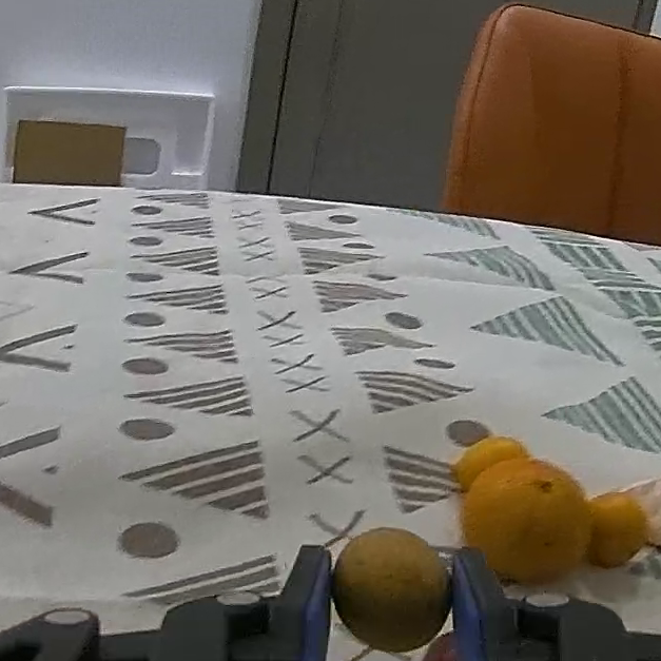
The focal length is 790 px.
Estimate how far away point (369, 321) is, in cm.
38.3
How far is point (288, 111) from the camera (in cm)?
163.5
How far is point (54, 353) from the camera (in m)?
0.308
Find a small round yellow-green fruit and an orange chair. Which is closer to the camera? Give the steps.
Small round yellow-green fruit: at (391, 588), depth ≈ 13.4 cm
Orange chair: at (614, 140), depth ≈ 83.3 cm
Comparison: 13.4 < 83.3
Answer: small round yellow-green fruit
